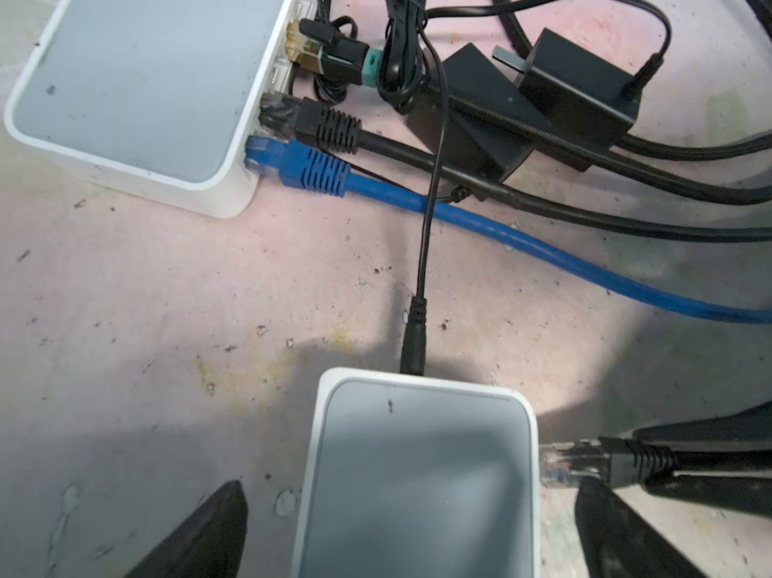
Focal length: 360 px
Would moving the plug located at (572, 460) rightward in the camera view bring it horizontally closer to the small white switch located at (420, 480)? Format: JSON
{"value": "no"}
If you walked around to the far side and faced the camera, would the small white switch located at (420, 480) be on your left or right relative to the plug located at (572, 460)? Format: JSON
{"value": "right"}
